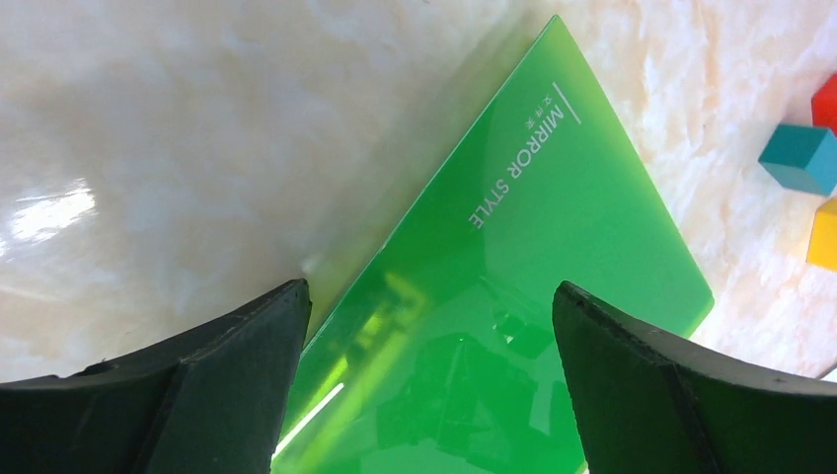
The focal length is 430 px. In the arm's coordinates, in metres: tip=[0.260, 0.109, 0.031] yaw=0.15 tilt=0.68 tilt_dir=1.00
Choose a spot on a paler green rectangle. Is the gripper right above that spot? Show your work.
Paler green rectangle: at (428, 394)
Going straight down, the gripper lands at: (401, 270)
Gap right in the picture ~ 0.011 m
Gap up in the picture ~ -0.064 m
Picture right, in the arm's axes = (cos(yaw), sin(yaw)) = (cos(0.15), sin(0.15)) = (0.989, 0.149)
Picture up, in the arm's axes = (-sin(yaw), cos(yaw)) = (-0.149, 0.989)
Move = gap right * picture right + gap up * picture up = 0.011 * (0.989, 0.149) + (-0.064) * (-0.149, 0.989) = (0.020, -0.062) m
Target = tip + move = (0.260, 0.109) + (0.020, -0.062) = (0.280, 0.047) m
Distance to move = sqrt(0.020**2 + (-0.062)**2) = 0.065 m
Lined up (within 0.02 m)? 0.065 >= 0.02, so no
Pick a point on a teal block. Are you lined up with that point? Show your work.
Teal block: at (798, 160)
Going straight down, the gripper lands at: (401, 270)
Gap right in the picture ~ 0.244 m
Gap up in the picture ~ 0.025 m
Picture right, in the arm's axes = (cos(yaw), sin(yaw)) = (cos(0.15), sin(0.15)) = (0.989, 0.149)
Picture up, in the arm's axes = (-sin(yaw), cos(yaw)) = (-0.149, 0.989)
Move = gap right * picture right + gap up * picture up = 0.244 * (0.989, 0.149) + 0.025 * (-0.149, 0.989) = (0.238, 0.061) m
Target = tip + move = (0.260, 0.109) + (0.238, 0.061) = (0.498, 0.170) m
Distance to move = sqrt(0.238**2 + 0.061**2) = 0.246 m
Lined up (within 0.02 m)? 0.246 >= 0.02, so no
